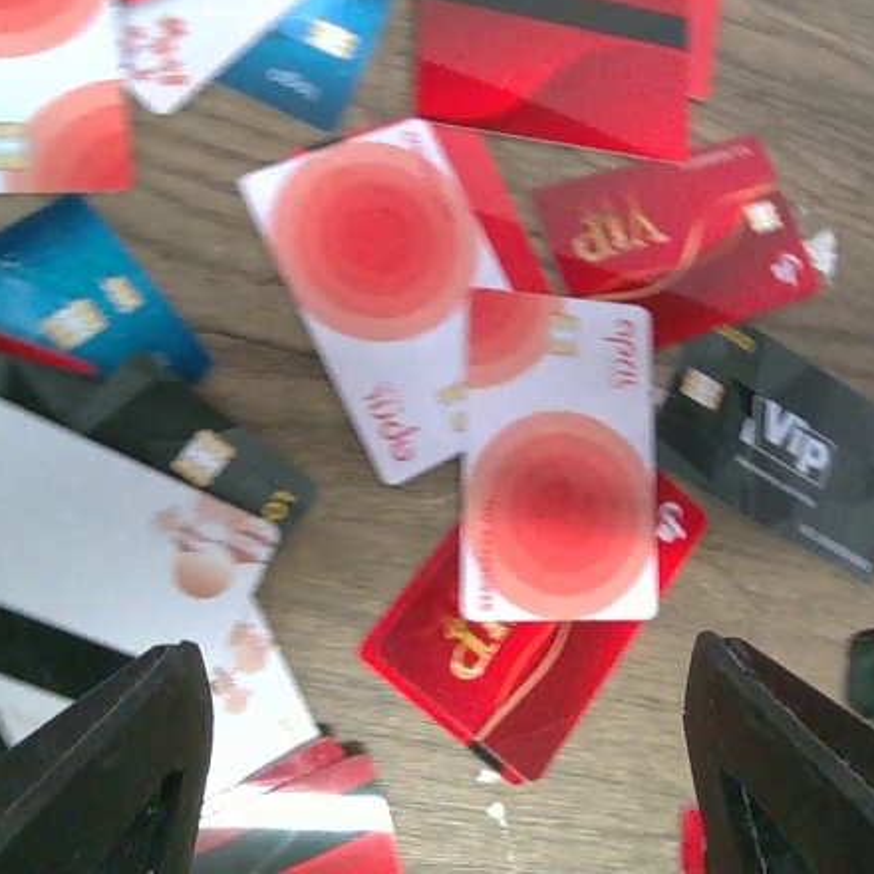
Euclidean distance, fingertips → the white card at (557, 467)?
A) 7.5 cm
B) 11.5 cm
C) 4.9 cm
B)

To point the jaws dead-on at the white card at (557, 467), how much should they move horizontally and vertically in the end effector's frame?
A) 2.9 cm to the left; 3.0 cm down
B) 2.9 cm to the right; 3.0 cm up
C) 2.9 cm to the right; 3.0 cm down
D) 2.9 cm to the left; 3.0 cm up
C)

